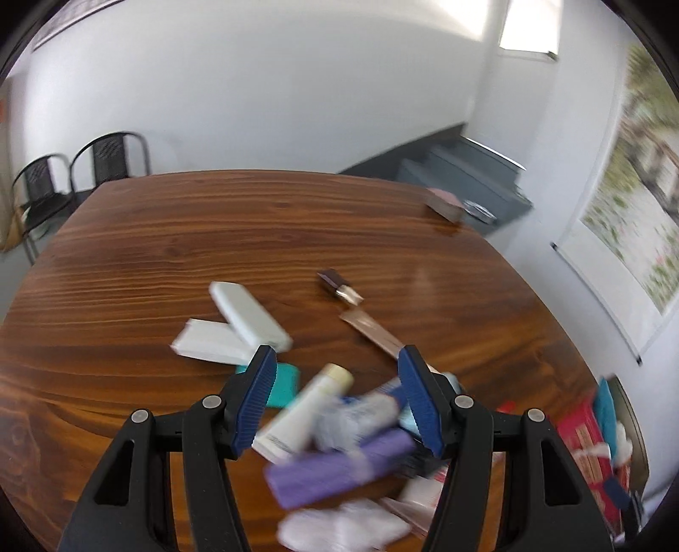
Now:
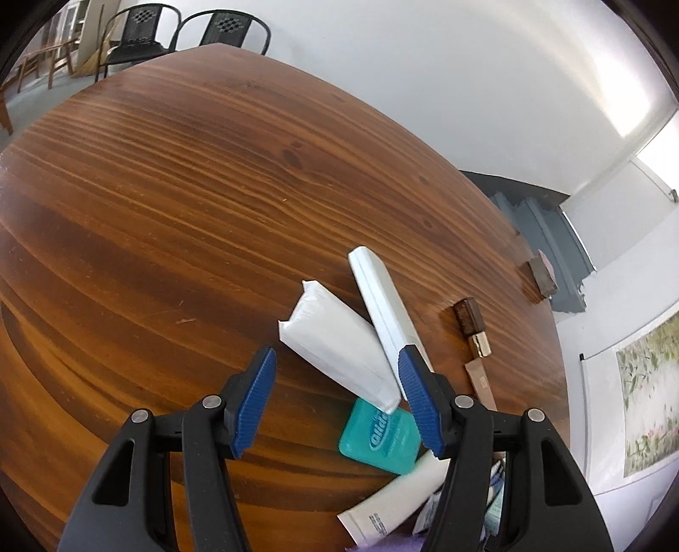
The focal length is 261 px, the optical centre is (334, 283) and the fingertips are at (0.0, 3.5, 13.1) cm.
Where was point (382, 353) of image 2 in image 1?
[237, 335]
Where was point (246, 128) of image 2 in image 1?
[139, 248]
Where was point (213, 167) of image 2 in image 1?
[128, 282]
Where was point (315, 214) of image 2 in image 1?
[195, 278]
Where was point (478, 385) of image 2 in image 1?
[361, 326]
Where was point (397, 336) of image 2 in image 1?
[240, 323]
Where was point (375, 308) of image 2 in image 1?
[228, 315]
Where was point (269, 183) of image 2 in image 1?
[163, 275]
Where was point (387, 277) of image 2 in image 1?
[240, 293]
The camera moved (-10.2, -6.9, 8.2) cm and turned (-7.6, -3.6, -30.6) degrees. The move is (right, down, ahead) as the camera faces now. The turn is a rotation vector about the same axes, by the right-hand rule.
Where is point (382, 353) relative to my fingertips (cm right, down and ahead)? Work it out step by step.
In image 1: (237, 335)
Lens distortion: too large to triangulate
Depth by eye ≈ 14.0 cm
Right of the camera ≈ 2.7 cm
Down from the camera ≈ 3.9 cm
Offset = (right, down, depth) − fingertips = (2.7, 3.9, 14.0) − (0.0, 3.5, 13.1) = (2.7, 0.4, 0.9) cm
Between the fingers? maybe
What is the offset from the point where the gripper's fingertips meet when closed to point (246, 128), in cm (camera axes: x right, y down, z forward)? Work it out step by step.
In image 1: (139, 248)
Lens distortion: too large to triangulate
Depth by eye ≈ 22.1 cm
Right of the camera ≈ -9.0 cm
Down from the camera ≈ -15.8 cm
Offset = (right, down, depth) − fingertips = (-9.0, -15.8, 22.1) − (0.0, 3.5, 13.1) = (-9.0, -19.3, 9.0) cm
Between the fingers? no
